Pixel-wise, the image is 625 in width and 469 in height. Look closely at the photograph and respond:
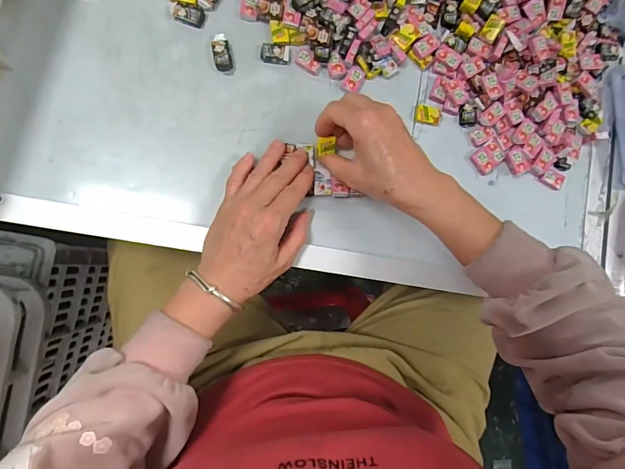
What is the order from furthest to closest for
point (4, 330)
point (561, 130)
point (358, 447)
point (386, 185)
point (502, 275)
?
1. point (4, 330)
2. point (561, 130)
3. point (386, 185)
4. point (502, 275)
5. point (358, 447)

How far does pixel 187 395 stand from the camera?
31.3 cm

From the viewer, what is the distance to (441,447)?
0.254m

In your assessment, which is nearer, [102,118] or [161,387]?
[161,387]

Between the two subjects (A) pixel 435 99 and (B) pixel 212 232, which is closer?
(B) pixel 212 232

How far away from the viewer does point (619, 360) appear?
256mm

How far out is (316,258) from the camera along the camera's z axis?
15.58 inches

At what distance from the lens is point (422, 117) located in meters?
0.414

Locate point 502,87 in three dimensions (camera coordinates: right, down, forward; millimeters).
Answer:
(199, -154, 401)

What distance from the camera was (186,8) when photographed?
399mm

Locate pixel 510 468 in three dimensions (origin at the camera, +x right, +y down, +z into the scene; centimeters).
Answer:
(52.2, 61.6, 100.8)

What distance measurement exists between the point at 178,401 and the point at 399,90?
36.1 cm

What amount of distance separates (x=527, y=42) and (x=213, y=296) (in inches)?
16.03

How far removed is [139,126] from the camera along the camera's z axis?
1.281ft

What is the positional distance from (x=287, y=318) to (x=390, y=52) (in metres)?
0.734

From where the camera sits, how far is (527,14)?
0.406 meters

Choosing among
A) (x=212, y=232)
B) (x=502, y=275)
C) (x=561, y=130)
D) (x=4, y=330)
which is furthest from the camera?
(x=4, y=330)

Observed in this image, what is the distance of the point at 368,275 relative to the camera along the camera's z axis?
0.399 m

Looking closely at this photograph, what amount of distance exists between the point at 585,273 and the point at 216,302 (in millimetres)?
293

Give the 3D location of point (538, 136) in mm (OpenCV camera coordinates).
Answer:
(245, -106, 412)

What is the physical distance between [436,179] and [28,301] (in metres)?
0.510

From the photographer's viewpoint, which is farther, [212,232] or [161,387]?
[212,232]

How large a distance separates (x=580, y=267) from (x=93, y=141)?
0.432 meters
